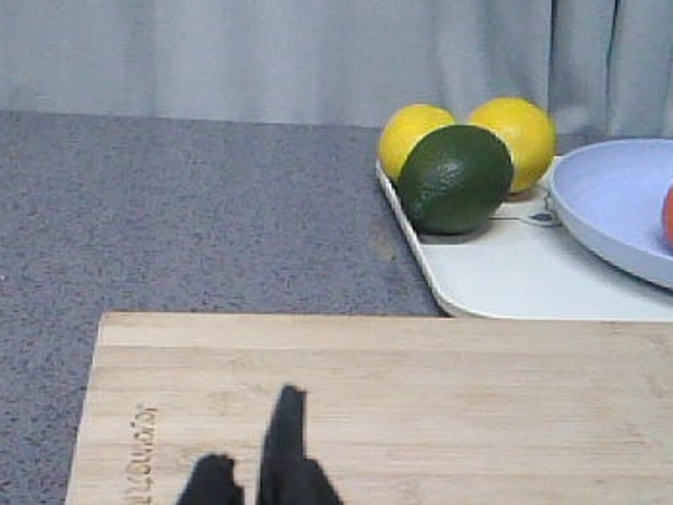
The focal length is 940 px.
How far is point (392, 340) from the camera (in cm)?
46.6
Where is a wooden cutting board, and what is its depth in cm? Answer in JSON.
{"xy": [511, 457], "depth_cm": 38.4}
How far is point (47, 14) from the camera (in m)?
0.78
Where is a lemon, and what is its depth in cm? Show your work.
Pixel: (417, 120)
Endpoints: (380, 162), (436, 106)
Apparent size = √((436 − 380)² + (162 − 106)²) = 79 px
Physical size ≈ 5.6 cm
Distance from the camera = focal length × physical size / apparent size = 940 × 5.6 / 79 = 66.6 cm
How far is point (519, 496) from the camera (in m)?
0.36
